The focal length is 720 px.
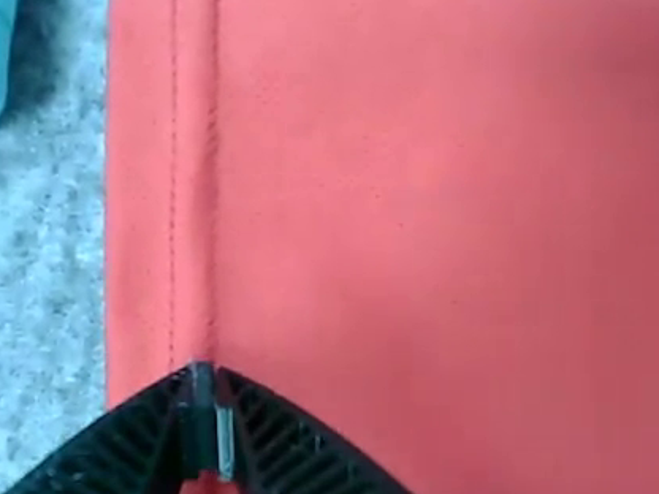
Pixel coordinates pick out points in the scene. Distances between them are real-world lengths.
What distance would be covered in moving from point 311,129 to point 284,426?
0.170ft

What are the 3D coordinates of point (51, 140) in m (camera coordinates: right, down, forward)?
(-0.051, -0.020, 0.127)

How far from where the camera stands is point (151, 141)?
125 mm

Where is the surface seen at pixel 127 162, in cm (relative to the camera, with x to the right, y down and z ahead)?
(-3.6, -1.5, 12.5)

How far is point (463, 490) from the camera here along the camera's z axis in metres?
0.131

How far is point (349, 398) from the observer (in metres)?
0.130

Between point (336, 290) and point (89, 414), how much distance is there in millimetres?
51

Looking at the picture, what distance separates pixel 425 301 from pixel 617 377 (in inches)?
1.40

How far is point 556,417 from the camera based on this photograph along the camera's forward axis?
0.433 feet

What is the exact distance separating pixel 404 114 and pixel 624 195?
4.0 cm

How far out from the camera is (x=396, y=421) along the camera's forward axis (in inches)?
5.12

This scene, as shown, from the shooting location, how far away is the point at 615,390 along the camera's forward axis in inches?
5.23

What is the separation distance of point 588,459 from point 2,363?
0.107 meters

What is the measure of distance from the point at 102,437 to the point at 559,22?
3.99 inches

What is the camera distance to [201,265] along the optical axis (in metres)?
0.126

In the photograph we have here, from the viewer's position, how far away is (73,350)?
12.8 centimetres

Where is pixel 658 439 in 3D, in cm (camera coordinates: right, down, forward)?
(5.7, 3.4, 13.3)

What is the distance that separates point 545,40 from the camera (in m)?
0.130
